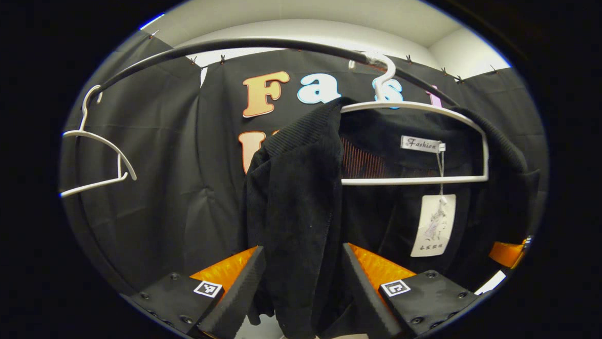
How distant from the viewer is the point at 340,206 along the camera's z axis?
0.17m

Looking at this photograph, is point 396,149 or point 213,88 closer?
point 396,149

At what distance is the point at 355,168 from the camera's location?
0.586 ft

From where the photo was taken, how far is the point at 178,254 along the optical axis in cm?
55.7

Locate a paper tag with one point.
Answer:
(433, 225)

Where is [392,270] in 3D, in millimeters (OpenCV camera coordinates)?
(61, 75, 76)

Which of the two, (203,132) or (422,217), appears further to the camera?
(203,132)

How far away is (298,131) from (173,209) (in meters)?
0.81

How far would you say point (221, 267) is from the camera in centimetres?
8.6

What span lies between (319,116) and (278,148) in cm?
6.4

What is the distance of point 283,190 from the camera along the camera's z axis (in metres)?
0.18

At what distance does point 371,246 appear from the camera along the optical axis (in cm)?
17.2

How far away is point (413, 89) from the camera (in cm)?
72.5

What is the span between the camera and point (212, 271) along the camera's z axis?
78 mm

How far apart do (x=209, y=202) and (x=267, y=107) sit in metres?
0.68

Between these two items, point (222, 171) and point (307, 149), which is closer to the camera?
point (307, 149)

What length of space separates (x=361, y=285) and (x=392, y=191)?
12.5 centimetres

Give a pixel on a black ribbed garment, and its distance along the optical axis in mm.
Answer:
[294, 202], 169 mm

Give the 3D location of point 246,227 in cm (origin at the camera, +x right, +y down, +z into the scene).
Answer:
(-7.8, 9.4, 21.4)

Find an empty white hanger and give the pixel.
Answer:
[99,161]

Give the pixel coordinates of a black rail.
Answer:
[263,42]
